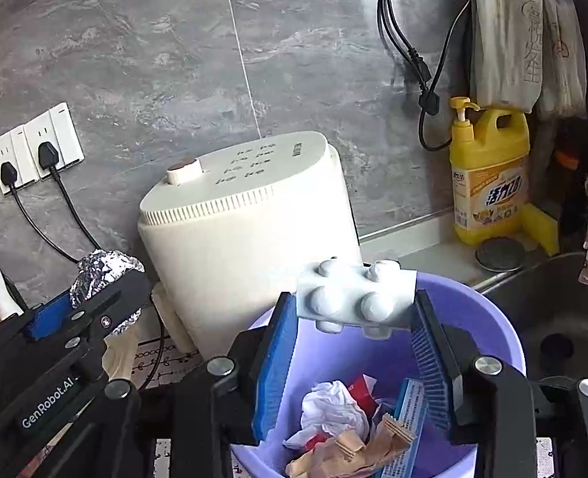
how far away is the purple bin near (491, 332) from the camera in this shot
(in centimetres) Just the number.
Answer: 20.8
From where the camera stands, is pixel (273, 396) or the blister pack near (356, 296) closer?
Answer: pixel (273, 396)
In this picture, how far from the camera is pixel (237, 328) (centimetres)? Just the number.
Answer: 32.1
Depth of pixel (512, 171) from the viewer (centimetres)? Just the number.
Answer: 47.2
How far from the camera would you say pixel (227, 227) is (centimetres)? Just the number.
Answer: 27.4
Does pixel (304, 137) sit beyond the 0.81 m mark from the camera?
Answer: Nope
